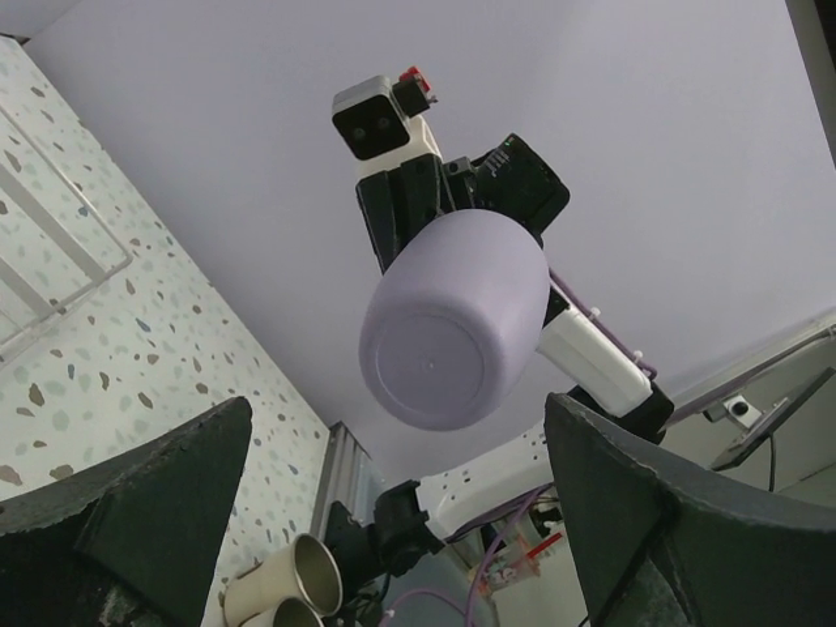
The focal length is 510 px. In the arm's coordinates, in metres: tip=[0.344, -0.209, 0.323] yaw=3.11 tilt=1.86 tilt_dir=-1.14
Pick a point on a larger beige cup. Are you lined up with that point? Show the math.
Larger beige cup: at (289, 581)
Spot straight below the gripper: left of the picture
Gap right in the picture ~ 0.181 m
Gap up in the picture ~ 0.223 m
Picture right, in the arm's axes = (cos(yaw), sin(yaw)) = (cos(3.11), sin(3.11)) = (-1.000, 0.032)
Picture up, in the arm's axes = (-sin(yaw), cos(yaw)) = (-0.032, -1.000)
Move = gap right * picture right + gap up * picture up = 0.181 * (-1.000, 0.032) + 0.223 * (-0.032, -1.000) = (-0.188, -0.217) m
New position = tip + move = (0.344, -0.209) + (-0.188, -0.217) = (0.156, -0.426) m
Distance to move = sqrt((-0.188)**2 + (-0.217)**2) = 0.287 m
Lined up (within 0.02 m)? 0.287 >= 0.02, so no
